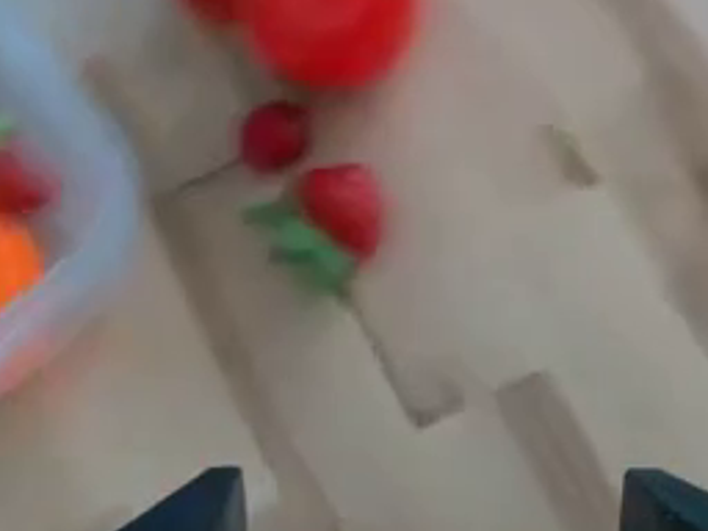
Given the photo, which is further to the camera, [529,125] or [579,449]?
[529,125]

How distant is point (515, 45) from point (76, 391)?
177mm

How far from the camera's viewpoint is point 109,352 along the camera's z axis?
0.274 metres

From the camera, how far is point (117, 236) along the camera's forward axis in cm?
28.5

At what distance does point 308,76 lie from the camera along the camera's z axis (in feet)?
0.885

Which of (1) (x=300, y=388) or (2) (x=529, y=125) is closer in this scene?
(1) (x=300, y=388)

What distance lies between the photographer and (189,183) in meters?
0.289

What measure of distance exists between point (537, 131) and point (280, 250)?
0.323 ft

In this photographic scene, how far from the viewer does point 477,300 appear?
27.5 cm

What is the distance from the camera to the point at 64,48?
30.5 cm

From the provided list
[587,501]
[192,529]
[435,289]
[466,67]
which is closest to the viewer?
[192,529]

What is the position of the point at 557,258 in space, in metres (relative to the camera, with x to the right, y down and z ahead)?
(0.063, -0.002, 0.278)

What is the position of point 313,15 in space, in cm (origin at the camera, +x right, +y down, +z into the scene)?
(-1.1, -6.9, 25.9)

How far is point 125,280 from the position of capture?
0.920ft

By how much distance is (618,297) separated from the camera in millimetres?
274

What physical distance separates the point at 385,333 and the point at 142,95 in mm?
111

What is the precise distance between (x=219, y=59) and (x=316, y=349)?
102 mm

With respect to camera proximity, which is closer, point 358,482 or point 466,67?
point 358,482

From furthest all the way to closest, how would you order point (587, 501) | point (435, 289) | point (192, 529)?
point (435, 289), point (587, 501), point (192, 529)

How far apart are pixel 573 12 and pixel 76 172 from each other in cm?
17.0

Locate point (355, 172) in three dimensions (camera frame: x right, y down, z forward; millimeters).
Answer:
(1, -26, 265)

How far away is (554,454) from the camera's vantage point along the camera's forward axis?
0.260 m
